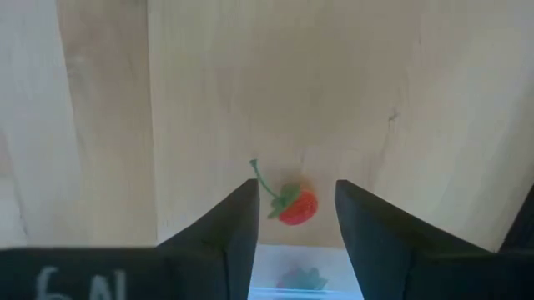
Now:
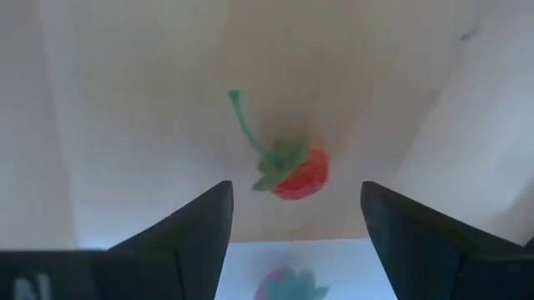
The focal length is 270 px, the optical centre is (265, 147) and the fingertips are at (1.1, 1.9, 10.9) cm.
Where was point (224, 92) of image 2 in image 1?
[247, 160]
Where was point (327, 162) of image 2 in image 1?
[314, 199]
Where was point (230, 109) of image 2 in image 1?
[251, 169]
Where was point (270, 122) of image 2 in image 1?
[277, 175]
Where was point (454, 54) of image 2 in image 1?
[387, 128]
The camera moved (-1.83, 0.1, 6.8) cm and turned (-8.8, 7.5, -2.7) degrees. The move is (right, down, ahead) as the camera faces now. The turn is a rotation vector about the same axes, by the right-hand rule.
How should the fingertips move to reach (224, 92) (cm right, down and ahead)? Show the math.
Match in image 1: (247, 160)
Lens distortion: small
With the camera's turn undone = (247, 160) rotated by (8.8, -7.5, 2.7) degrees = (211, 116)
Disparity in y = 116 - 92 = 24 px
Pixels from centre = 116 - 147 = -31 px
Depth = (focal length * move down - pixels from centre * move ahead) / disparity = (270 * 0.1 - (-31) * 6.8) / 24 = (27 - (-210.8)) / 24 = 237.8 / 24 = 9.9 cm
Right of the camera = (x - centre x) * depth / focal length = (224 - 265) * 9.9 / 270 = -1.5 cm
Down from the camera = (y - centre y) * depth / focal length = (92 - 147) * 9.9 / 270 = -2.0 cm
From the fingertips = (right, down, depth) - fingertips = (-1.5, -2.0, 9.9) - (1.1, 1.9, 10.9) = (-2.6, -3.9, -1.0) cm
Between the fingers? no
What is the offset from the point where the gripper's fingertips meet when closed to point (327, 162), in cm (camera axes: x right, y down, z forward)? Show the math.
Match in image 1: (314, 199)
Lens distortion: small
With the camera's turn undone = (314, 199) rotated by (8.8, -7.5, 2.7) degrees = (276, 158)
Disparity in x = 276 - 327 = -51 px
Pixels from centre = 276 - 265 = 11 px
Depth = (focal length * move right - pixels from centre * move ahead) / disparity = (270 * (-1.83) - 11 * 6.8) / (-51) = (-494.1 - 74.8) / (-51) = -568.9 / (-51) = 11.2 cm
Right of the camera = (x - centre x) * depth / focal length = (327 - 265) * 11.2 / 270 = 2.6 cm
Down from the camera = (y - centre y) * depth / focal length = (162 - 147) * 11.2 / 270 = 0.6 cm
From the fingertips = (right, down, depth) - fingertips = (2.6, 0.6, 11.2) - (1.1, 1.9, 10.9) = (1.5, -1.3, 0.3) cm
Between the fingers? maybe
